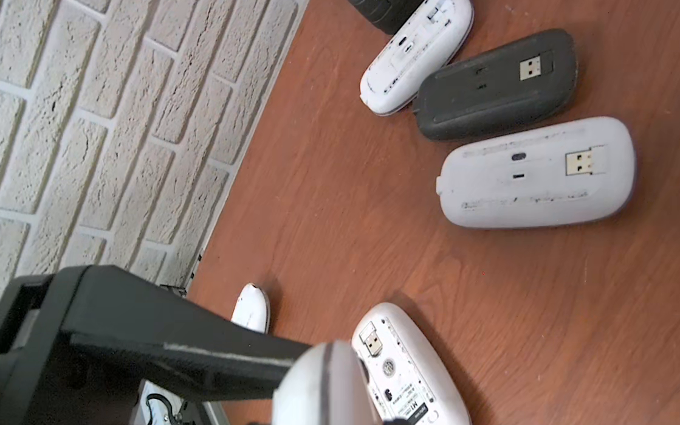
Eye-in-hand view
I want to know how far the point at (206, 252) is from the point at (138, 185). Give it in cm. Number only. 13.9
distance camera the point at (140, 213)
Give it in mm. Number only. 595
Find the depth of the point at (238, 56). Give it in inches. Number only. 23.4
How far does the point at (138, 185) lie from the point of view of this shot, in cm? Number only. 58.0
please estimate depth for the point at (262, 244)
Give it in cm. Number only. 46.7
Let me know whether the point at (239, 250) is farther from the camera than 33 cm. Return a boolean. True
